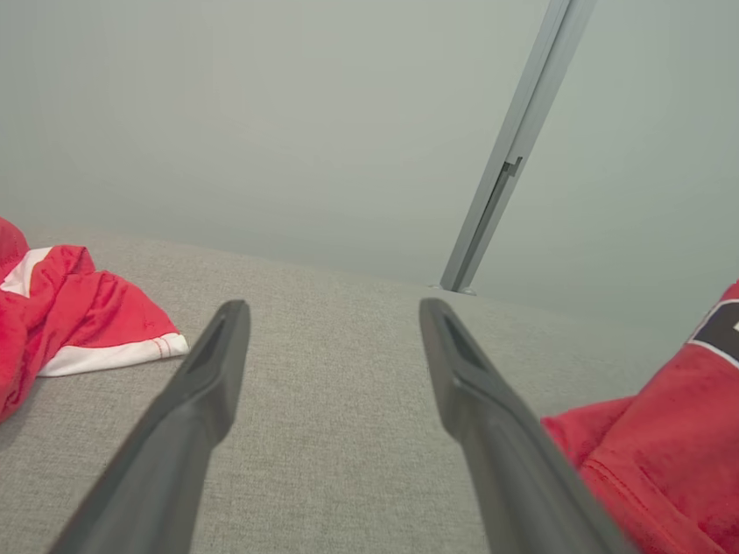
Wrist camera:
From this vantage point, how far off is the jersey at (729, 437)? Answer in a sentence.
The distance between the lens and the jersey at (729, 437) is 0.227 meters.

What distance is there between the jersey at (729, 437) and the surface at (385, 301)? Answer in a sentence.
The jersey at (729, 437) and the surface at (385, 301) sit about 0.277 meters from each other.

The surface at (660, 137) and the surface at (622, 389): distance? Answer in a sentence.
The distance from the surface at (660, 137) to the surface at (622, 389) is 0.571 meters.

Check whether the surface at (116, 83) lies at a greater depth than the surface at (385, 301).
Yes.

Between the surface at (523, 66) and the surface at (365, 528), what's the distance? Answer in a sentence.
The vector from the surface at (523, 66) to the surface at (365, 528) has a length of 0.690 meters.

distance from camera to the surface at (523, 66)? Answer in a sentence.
Relative to the camera, the surface at (523, 66) sits at a depth of 0.677 meters.

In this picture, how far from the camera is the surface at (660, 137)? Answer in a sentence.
From where the picture was taken, the surface at (660, 137) is about 0.762 meters away.

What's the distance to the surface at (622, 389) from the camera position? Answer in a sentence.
The image puts the surface at (622, 389) at a depth of 0.403 meters.

